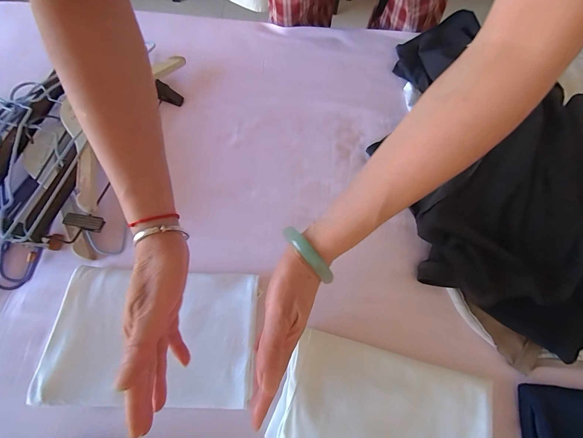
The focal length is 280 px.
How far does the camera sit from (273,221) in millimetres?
414

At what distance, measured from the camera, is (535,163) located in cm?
36.8

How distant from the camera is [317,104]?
0.493m

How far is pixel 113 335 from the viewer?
33.8 centimetres

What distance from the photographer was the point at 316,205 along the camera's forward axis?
42.9cm

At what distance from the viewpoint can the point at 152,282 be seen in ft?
0.750

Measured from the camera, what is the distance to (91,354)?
12.84 inches

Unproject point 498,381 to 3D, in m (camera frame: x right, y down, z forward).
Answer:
(0.278, 0.218, 0.370)

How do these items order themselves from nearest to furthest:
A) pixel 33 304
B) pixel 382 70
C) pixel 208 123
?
pixel 33 304 < pixel 208 123 < pixel 382 70

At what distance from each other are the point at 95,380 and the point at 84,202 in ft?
0.705

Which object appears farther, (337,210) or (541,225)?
(541,225)

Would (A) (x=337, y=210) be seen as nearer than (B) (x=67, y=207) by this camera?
Yes

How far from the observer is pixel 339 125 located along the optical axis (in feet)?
1.583

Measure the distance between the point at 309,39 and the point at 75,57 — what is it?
0.454 metres

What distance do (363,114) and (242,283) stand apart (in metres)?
0.363

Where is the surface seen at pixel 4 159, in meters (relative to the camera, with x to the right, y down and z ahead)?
(-0.394, -0.081, 0.380)

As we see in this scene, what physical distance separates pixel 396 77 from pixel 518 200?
30.5 centimetres

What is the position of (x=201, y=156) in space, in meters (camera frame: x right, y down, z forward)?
(-0.142, -0.099, 0.437)

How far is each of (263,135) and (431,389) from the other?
0.435m

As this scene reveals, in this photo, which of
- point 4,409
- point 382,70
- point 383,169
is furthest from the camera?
point 382,70

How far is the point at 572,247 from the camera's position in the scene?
0.360 meters

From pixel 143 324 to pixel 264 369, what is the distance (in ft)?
0.337

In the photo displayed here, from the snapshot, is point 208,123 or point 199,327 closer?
point 199,327
